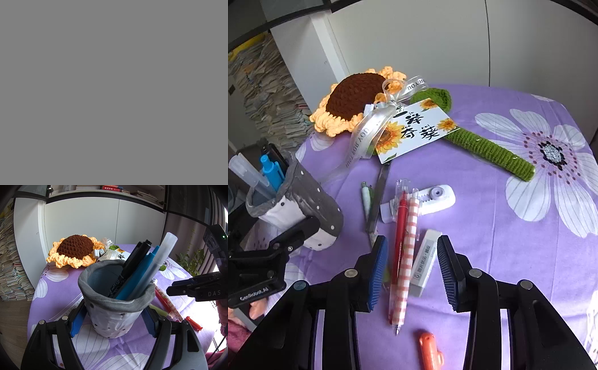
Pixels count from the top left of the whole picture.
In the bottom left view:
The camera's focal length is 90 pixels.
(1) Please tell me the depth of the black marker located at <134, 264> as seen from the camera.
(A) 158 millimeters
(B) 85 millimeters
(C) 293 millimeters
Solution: B
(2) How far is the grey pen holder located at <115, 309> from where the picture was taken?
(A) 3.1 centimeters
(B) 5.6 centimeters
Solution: B
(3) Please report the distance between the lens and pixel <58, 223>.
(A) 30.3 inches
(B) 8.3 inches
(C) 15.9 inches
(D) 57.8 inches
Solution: C
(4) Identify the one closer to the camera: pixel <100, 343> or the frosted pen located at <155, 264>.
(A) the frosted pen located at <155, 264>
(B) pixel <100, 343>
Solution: A
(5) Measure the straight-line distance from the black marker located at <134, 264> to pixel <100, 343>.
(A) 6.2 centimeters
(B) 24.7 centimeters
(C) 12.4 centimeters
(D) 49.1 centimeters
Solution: C
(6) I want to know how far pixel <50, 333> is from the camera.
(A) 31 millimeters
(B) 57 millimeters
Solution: B
